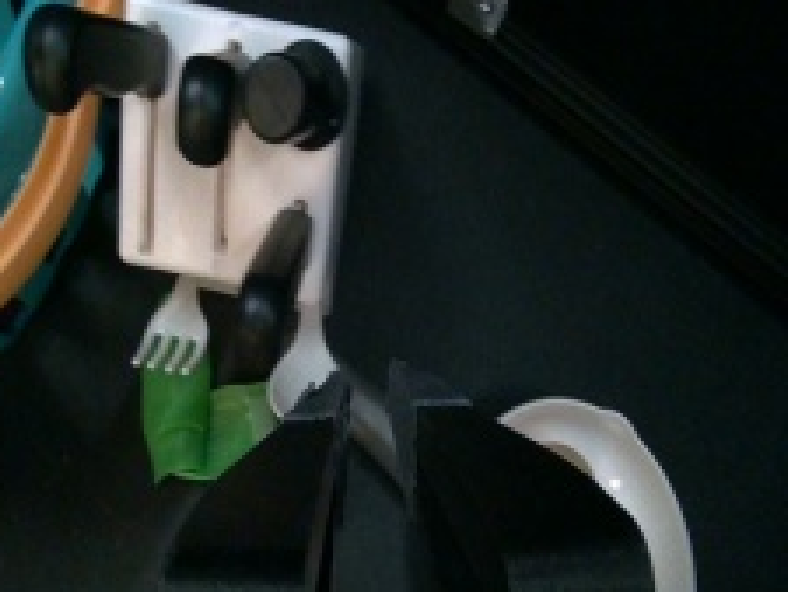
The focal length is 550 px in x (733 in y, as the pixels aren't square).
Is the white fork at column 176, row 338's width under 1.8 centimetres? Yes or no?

No

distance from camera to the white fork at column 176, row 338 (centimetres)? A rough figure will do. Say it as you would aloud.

Twenty-seven centimetres

